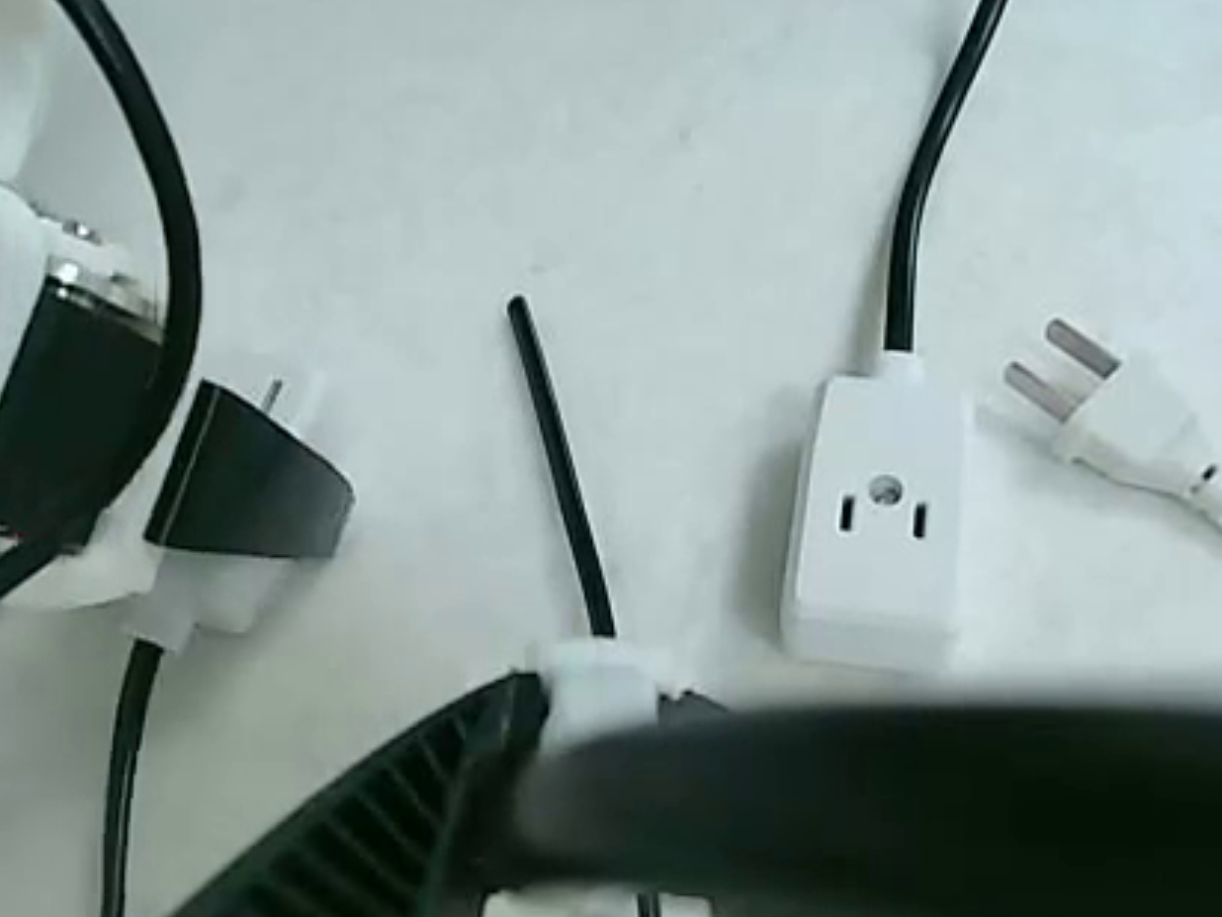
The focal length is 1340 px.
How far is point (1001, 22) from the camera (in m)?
0.286
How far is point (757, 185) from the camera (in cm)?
27.5
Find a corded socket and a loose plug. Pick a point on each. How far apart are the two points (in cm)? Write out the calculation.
Corded socket: pixel (882, 517), depth ≈ 21.9 cm
Loose plug: pixel (1113, 419), depth ≈ 22.4 cm
Difference across the image ≈ 4.3 cm
Depth difference = 22.4 - 21.9 = 0.5 cm
Straight-line distance = √(difference across the image² + depth difference²) = √(4.3² + 0.5²) = 4.3 cm
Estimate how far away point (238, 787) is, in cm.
23.1
